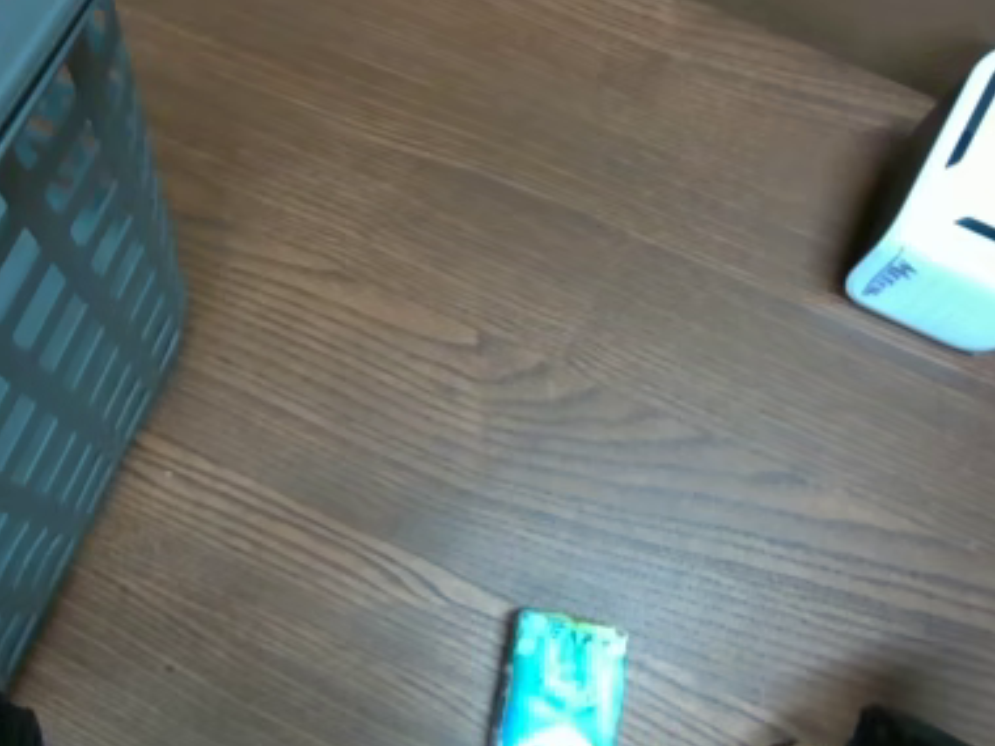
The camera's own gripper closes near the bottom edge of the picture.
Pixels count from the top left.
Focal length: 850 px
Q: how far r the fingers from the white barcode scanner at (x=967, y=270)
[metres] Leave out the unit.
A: 0.427
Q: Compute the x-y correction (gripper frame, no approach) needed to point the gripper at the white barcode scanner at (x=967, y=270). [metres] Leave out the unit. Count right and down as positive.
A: (+0.261, +0.033)
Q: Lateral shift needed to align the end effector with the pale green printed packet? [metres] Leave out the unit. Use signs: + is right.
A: +0.061
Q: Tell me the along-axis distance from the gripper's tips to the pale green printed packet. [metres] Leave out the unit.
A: 0.228
